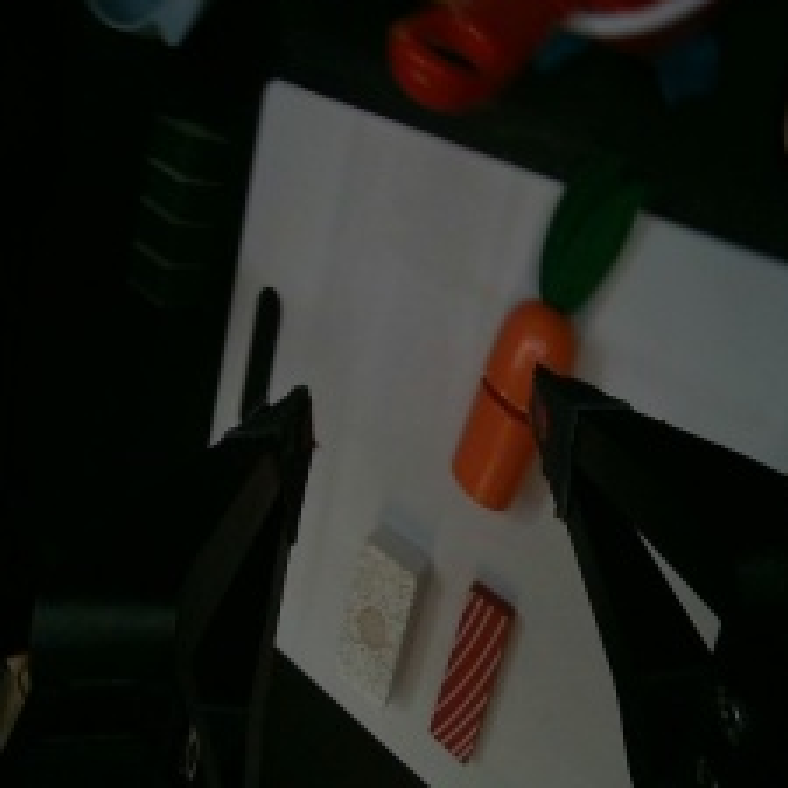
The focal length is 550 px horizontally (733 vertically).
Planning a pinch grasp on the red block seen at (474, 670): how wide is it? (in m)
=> about 0.026 m
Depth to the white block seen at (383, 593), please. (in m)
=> about 0.312 m
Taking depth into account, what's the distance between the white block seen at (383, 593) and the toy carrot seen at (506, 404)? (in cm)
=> about 11.6 cm
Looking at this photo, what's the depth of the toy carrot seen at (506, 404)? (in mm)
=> about 259 mm
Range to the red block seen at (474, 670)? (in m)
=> about 0.299 m
